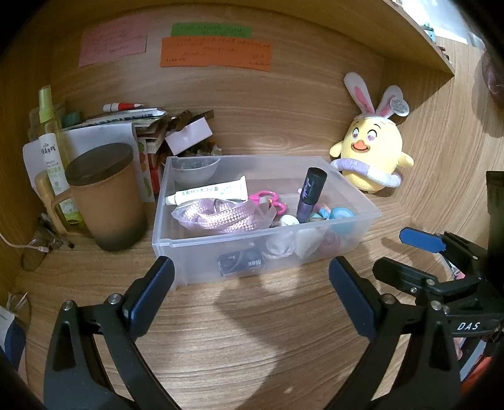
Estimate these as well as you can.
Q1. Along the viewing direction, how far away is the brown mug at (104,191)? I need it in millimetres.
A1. 151 millimetres.

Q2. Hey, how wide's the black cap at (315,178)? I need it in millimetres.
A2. 24 millimetres.

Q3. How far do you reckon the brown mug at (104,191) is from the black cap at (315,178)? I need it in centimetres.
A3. 23.5 centimetres.

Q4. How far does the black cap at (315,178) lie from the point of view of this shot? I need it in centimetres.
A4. 22.3 centimetres.

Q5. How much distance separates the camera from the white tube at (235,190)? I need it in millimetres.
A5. 181 millimetres.

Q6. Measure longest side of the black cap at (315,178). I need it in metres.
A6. 0.048 metres.

